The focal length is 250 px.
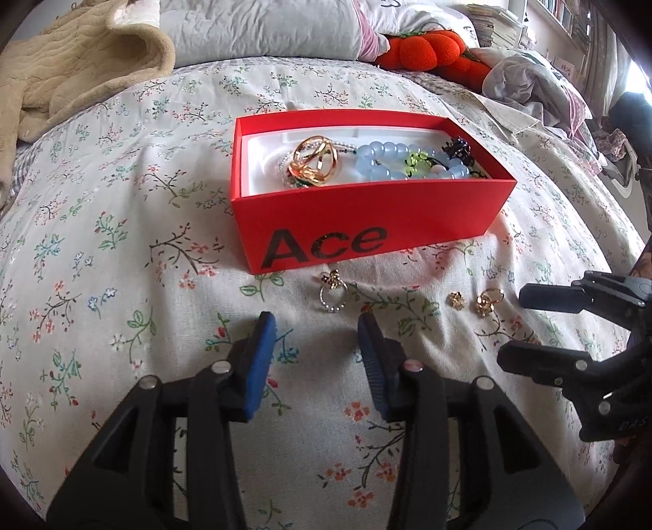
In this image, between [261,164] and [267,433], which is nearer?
[267,433]

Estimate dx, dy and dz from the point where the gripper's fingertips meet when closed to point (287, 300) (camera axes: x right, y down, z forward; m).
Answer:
(-0.015, -0.011, 0.002)

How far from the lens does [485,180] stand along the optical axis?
0.118 metres

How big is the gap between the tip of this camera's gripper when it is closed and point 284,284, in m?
0.027

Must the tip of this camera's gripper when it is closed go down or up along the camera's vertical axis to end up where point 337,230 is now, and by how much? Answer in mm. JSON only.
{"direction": "up", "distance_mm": 48}

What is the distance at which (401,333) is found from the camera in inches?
4.84

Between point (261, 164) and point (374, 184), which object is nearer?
point (374, 184)

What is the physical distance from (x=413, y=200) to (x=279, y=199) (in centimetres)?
6.8

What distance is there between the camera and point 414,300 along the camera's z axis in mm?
125

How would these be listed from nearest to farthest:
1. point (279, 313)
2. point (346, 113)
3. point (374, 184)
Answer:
point (374, 184)
point (279, 313)
point (346, 113)

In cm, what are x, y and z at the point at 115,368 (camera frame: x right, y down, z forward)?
(-10.7, 6.0, 9.3)

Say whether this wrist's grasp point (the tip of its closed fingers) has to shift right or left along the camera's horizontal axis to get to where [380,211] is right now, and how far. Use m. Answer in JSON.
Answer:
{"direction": "right", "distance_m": 0.033}

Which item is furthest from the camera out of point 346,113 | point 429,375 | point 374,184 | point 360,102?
point 360,102

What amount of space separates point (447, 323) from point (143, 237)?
19.7 cm

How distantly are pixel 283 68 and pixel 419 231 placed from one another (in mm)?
386

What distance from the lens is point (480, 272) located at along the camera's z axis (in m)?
0.145

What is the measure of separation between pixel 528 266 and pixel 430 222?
0.119 m

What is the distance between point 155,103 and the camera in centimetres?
28.9

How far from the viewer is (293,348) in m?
0.116

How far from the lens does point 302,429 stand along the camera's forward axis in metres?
0.092

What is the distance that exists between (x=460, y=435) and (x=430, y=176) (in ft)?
0.450

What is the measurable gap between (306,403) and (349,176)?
124mm

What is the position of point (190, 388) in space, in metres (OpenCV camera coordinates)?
(-0.039, 0.042, 0.064)

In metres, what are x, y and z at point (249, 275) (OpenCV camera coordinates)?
(-0.037, 0.011, 0.140)

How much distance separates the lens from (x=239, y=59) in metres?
0.493

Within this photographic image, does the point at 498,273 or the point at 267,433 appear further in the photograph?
the point at 498,273

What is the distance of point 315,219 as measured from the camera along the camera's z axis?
11.7cm
